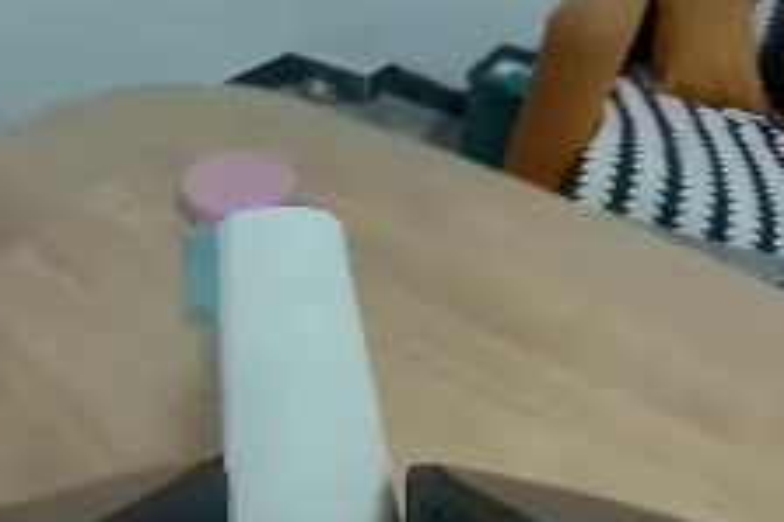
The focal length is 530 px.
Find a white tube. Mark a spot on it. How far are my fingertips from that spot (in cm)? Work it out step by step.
Where the fingertips would meet: at (289, 457), depth: about 10.7 cm
White tube: at (292, 383), depth: about 11.1 cm
Ahead = object depth - fingertip depth = 11.1 - 10.7 = 0.4 cm
Right of the fingertips: about 0.0 cm
Down from the fingertips: about -1.5 cm
Straight-line distance = sqrt(ahead^2 + right^2 + down^2) = sqrt(0.4^2 + 0.0^2 + (-1.5)^2) = 1.6 cm
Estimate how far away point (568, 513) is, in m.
0.072
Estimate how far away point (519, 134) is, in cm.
69.6
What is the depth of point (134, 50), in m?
1.060
